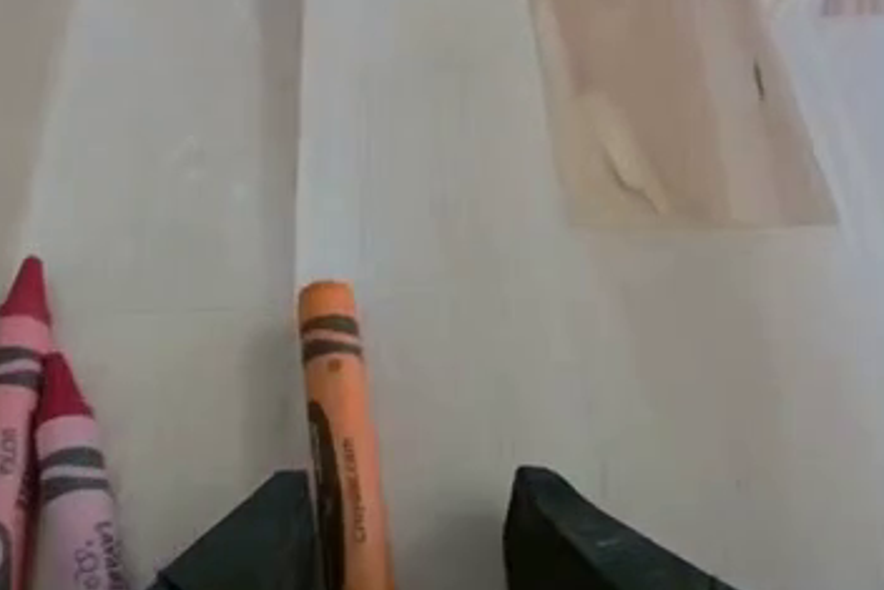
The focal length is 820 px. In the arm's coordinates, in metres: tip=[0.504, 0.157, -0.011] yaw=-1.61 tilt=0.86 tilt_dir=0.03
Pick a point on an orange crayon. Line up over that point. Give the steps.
Orange crayon: at (347, 541)
Going straight down, the gripper lands at: (425, 524)
Error right in the picture ≈ -0.010 m
Error up in the picture ≈ -0.008 m
Picture right, in the arm's axes = (cos(yaw), sin(yaw)) = (cos(-1.61), sin(-1.61)) = (-0.039, -0.999)
Picture up, in the arm's axes = (-sin(yaw), cos(yaw)) = (0.999, -0.039)
Move = error right × picture right + error up × picture up = -0.010 × (-0.039, -0.999) + (-0.008) × (0.999, -0.039) = (-0.008, 0.010) m
New position = tip + move = (0.504, 0.157) + (-0.008, 0.010) = (0.496, 0.167) m
Distance to move = √((-0.008)² + 0.010²) = 0.013 m
Already lined up (within 0.02 m)? 0.013 < 0.02, so yes
